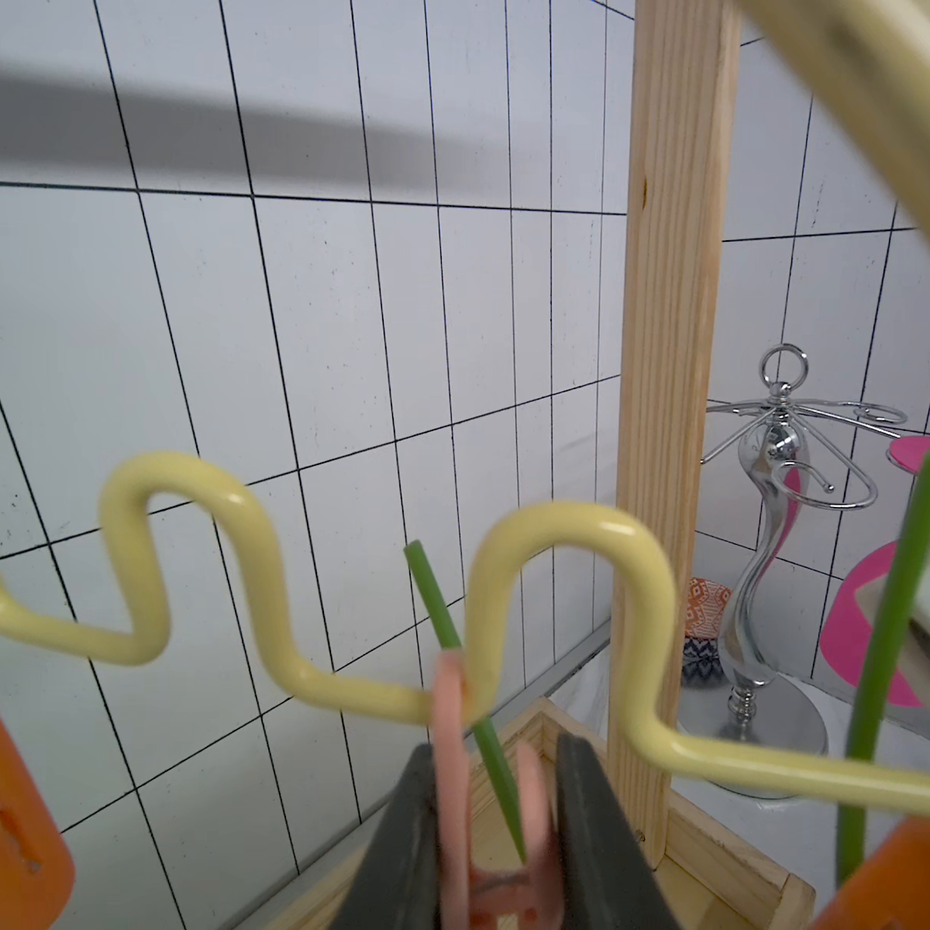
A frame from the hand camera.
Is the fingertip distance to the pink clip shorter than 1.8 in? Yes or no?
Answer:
yes
